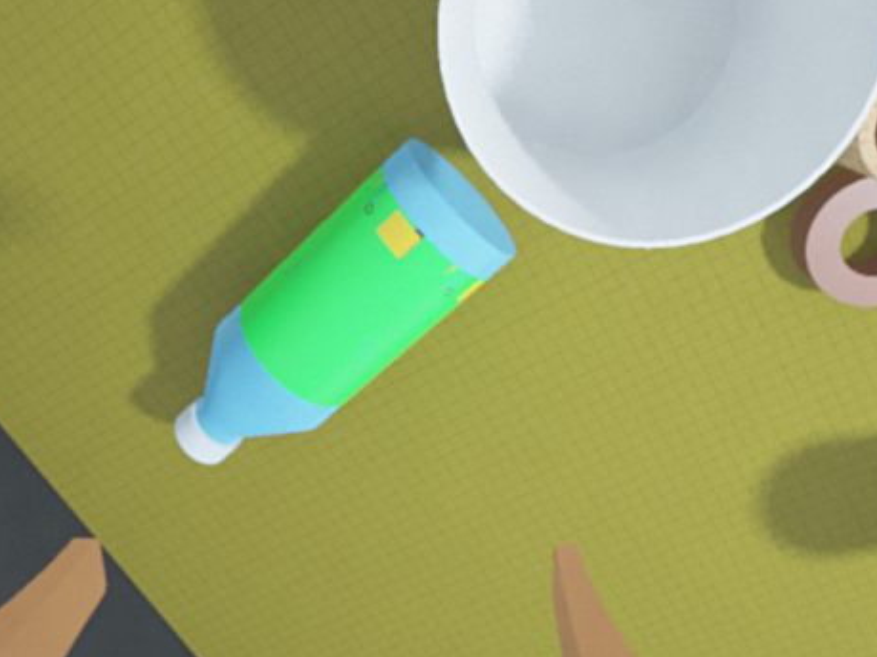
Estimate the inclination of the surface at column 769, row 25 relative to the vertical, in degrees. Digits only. 3
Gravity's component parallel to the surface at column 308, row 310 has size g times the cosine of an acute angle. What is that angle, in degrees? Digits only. 67
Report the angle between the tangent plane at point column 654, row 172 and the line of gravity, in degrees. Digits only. 3
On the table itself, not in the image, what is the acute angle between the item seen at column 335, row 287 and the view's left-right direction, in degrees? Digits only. 44
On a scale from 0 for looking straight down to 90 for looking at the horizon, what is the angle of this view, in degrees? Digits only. 24
